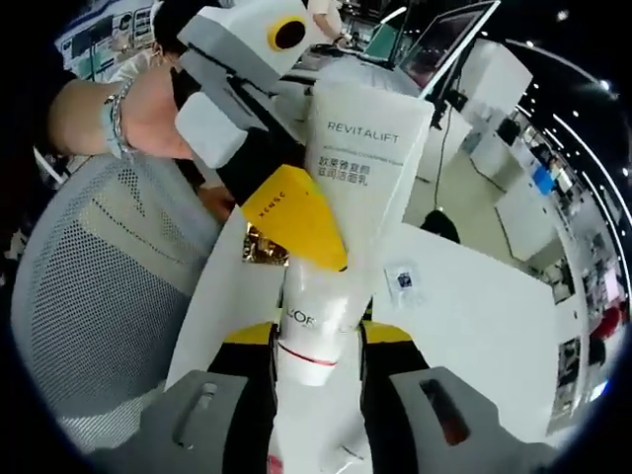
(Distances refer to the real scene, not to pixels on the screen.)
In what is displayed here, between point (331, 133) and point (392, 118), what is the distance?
2.3 cm

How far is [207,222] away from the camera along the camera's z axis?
0.818ft

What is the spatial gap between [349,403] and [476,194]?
111.34 inches

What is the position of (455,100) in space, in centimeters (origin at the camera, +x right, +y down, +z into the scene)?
(248.0, -239.9, 256.1)

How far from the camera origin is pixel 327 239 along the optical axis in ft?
0.251

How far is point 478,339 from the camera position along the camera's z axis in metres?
0.254

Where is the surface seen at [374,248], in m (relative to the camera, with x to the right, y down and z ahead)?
(0.023, 0.006, 0.081)

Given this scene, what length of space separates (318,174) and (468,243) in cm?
197.7

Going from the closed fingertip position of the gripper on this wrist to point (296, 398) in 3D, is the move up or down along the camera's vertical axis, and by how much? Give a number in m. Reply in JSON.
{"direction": "down", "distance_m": 0.125}

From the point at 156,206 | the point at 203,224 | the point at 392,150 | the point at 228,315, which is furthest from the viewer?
the point at 203,224

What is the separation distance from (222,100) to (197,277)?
0.746 ft

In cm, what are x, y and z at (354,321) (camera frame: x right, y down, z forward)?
(1.8, 4.3, 9.6)

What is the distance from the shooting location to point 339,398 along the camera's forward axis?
0.182 metres

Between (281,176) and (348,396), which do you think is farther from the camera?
(348,396)

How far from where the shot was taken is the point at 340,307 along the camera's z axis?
9.0 cm

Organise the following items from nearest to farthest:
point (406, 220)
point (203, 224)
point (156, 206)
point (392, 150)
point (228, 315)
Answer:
point (392, 150), point (156, 206), point (228, 315), point (203, 224), point (406, 220)

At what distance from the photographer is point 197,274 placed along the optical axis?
23.1 cm

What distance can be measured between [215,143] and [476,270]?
47.5 centimetres

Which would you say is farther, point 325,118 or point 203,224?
point 203,224

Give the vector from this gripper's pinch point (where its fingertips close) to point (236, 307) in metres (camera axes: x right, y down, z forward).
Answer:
(-0.105, 0.030, 0.090)

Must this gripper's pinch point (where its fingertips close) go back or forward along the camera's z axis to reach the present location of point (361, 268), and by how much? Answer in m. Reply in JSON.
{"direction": "back", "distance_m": 0.043}

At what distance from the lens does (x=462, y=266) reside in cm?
33.6

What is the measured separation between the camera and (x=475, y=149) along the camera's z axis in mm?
2495

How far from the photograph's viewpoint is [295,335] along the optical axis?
0.319ft

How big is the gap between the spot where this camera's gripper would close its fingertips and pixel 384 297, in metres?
0.164

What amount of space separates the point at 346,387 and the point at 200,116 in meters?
0.269
